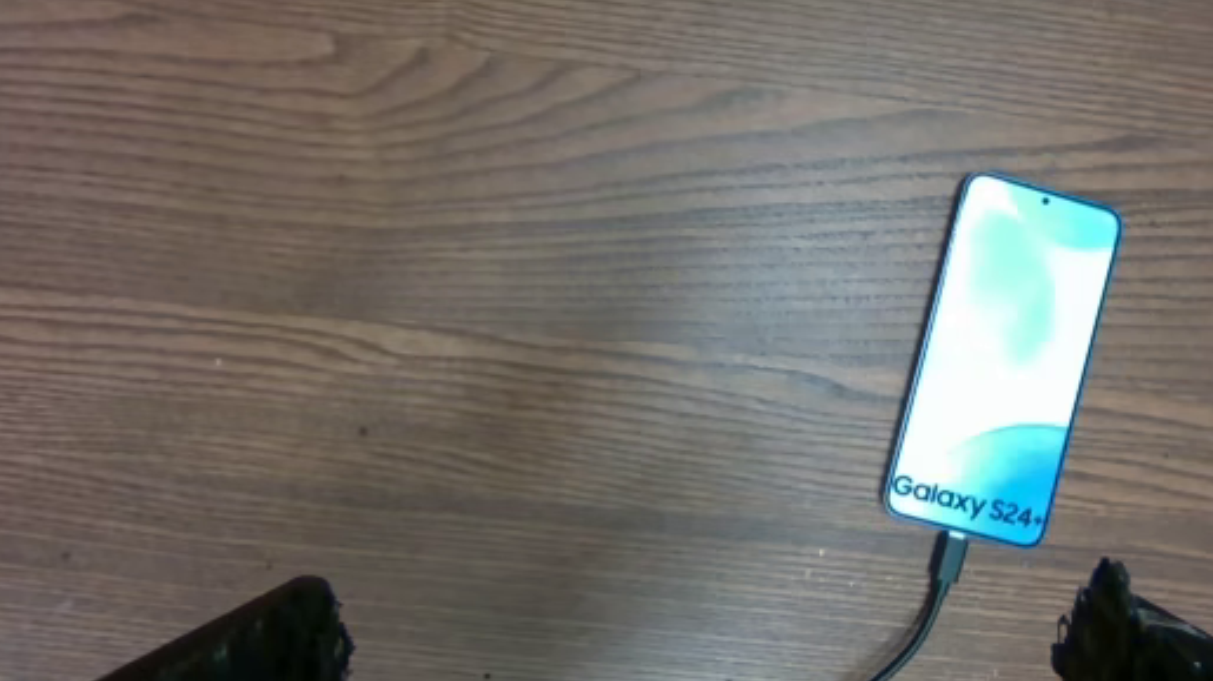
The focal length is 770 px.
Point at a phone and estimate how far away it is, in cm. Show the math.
Pixel: (1032, 243)
Edges: (959, 530), (1047, 190)
Size in the image = sqrt((1047 - 959)^2 + (530 - 190)^2) = 351 px
True size: about 15.6 cm
Distance from the camera = focal length * true size / size in the image = 770 * 15.6 / 351 = 34.2 cm
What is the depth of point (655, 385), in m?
0.337
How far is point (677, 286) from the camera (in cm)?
33.8
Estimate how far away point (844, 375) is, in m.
0.343
